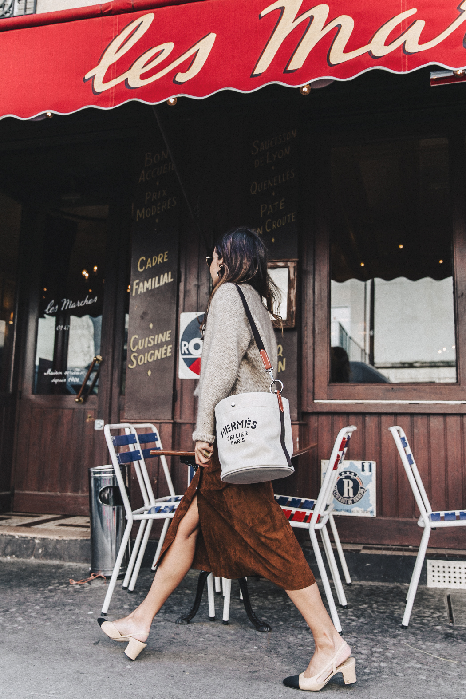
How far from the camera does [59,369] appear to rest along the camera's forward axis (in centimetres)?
549

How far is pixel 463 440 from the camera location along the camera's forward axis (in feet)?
13.3

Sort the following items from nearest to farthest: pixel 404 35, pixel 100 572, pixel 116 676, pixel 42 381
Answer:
pixel 116 676 < pixel 404 35 < pixel 100 572 < pixel 42 381

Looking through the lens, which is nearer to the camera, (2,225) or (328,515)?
(328,515)

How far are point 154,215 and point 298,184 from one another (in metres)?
1.19

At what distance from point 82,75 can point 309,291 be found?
2.19m

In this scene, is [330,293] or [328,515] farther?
[330,293]

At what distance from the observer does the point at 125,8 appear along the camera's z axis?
3309 millimetres

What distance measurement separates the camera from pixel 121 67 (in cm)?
326

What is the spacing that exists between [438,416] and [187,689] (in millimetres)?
2609

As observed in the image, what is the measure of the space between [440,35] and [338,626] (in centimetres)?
302

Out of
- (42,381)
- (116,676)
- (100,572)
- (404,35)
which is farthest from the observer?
(42,381)

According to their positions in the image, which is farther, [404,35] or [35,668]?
[404,35]

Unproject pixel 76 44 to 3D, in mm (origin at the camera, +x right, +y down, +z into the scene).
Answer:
(-918, -1788, 3346)

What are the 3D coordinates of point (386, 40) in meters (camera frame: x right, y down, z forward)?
(0.79, -1.59, 2.93)

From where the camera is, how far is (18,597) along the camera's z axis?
3.43 meters

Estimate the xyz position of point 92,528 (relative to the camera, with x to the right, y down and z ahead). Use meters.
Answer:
(-0.97, 1.23, 3.94)

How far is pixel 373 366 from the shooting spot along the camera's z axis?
439cm

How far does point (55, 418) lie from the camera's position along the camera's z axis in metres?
5.36

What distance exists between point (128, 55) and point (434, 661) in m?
3.50

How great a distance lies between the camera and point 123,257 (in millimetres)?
5410

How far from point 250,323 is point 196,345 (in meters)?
2.02

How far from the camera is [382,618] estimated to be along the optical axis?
313 cm
